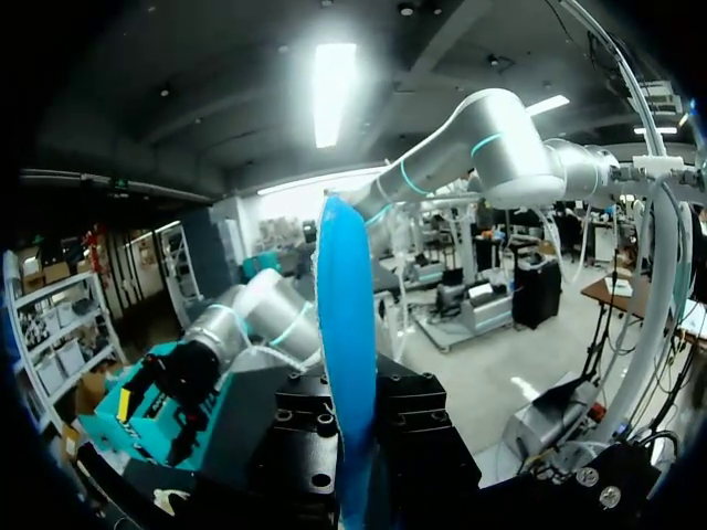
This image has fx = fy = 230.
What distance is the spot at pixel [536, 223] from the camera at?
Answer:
151.1 cm.
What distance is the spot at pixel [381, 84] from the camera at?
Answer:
258.3 cm.
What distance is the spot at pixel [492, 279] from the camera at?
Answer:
196.2 cm.
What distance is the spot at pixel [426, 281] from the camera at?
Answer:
317.7 cm.
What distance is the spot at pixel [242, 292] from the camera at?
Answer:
33.8 cm.
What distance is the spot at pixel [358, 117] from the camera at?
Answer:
357.5 cm.
